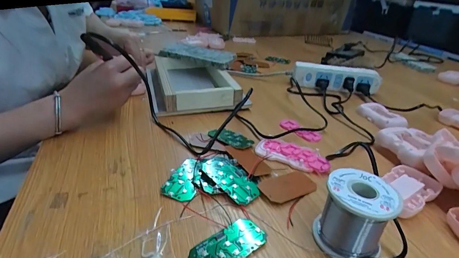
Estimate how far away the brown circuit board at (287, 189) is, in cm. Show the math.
Edges: (264, 194), (311, 179)
Actual span ≈ 6.0 cm
Span in the image = sqrt((311 - 264)^2 + (194 - 179)^2) = 49 px
Focal length ≈ 280 px
Depth = focal length * actual span / span in the image = 280 * 6.0 / 49 = 34.3 cm
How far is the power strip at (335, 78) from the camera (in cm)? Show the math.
Edges: (292, 73), (381, 82)
Actual span ≈ 20.7 cm
Span in the image = sqrt((381 - 292)^2 + (82 - 73)^2) = 89 px
Depth = focal length * actual span / span in the image = 280 * 20.7 / 89 = 65.1 cm
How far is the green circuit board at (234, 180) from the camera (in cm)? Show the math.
Edges: (209, 159), (252, 201)
Actual span ≈ 7.2 cm
Span in the image = sqrt((252 - 209)^2 + (201 - 159)^2) = 60 px
Depth = focal length * actual span / span in the image = 280 * 7.2 / 60 = 33.6 cm
